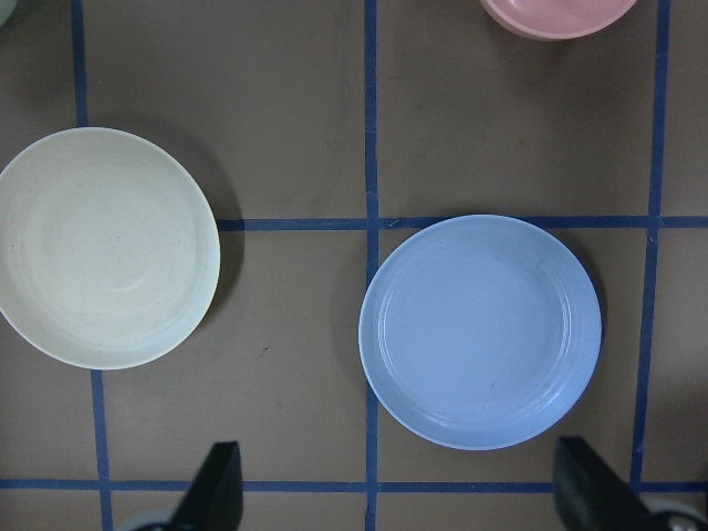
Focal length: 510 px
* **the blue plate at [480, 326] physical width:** 20.3cm
